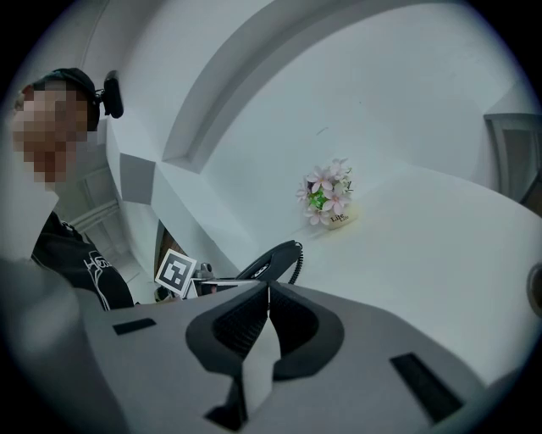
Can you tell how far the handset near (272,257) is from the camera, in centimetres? Around 23.6 cm
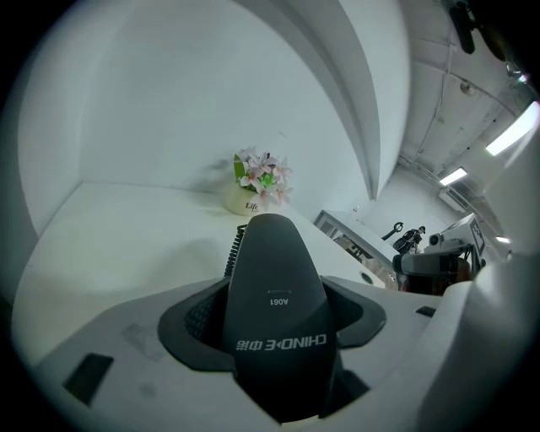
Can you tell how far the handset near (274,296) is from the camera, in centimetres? Around 6.9 cm
